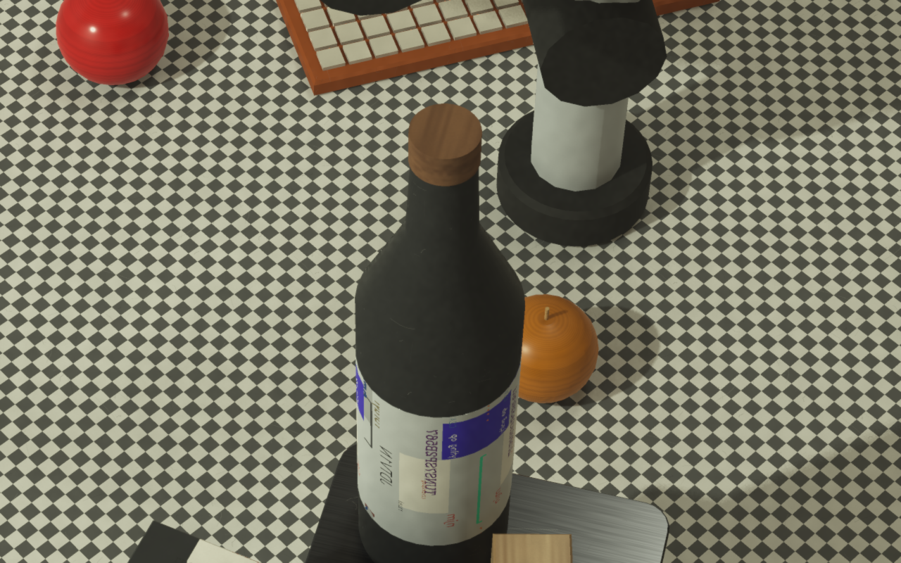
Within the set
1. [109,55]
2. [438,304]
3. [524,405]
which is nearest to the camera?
[438,304]

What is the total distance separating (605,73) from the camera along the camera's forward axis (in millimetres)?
1411

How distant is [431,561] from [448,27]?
0.577 m

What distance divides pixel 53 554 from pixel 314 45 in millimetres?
422

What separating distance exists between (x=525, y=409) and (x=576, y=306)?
0.073m

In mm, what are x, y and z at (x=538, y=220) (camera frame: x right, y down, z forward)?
(57, -39, 1518)

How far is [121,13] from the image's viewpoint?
5.121ft

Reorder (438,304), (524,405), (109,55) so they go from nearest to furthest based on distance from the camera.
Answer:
1. (438,304)
2. (524,405)
3. (109,55)

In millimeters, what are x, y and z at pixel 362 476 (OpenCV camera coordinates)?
(-43, 94, 1132)

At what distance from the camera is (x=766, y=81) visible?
162.7 centimetres

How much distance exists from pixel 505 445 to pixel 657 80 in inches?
22.82

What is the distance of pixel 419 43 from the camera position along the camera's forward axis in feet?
5.309

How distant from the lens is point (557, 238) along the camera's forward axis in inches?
60.02

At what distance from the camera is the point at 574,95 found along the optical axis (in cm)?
142.3

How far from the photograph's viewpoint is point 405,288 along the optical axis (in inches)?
39.63

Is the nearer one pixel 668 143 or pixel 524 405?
pixel 524 405

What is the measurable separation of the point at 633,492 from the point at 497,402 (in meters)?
0.378

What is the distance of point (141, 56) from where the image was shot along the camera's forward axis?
5.160ft

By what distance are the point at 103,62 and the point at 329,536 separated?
1.642 ft

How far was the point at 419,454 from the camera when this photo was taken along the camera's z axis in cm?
107.4

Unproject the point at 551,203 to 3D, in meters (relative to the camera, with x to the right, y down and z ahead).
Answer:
(0.065, -0.050, 1.510)

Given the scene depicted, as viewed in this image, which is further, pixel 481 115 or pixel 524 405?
pixel 481 115
